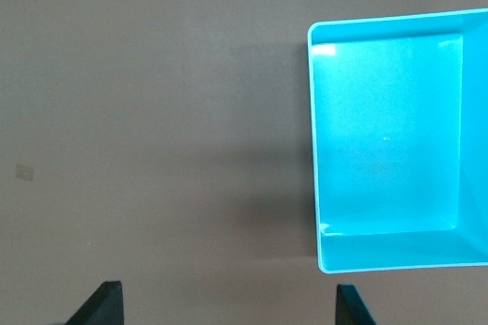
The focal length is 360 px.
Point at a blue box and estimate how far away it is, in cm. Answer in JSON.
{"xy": [411, 91], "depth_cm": 53.0}
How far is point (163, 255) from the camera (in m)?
0.597
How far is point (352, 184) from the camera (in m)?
0.560
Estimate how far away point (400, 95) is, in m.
0.532
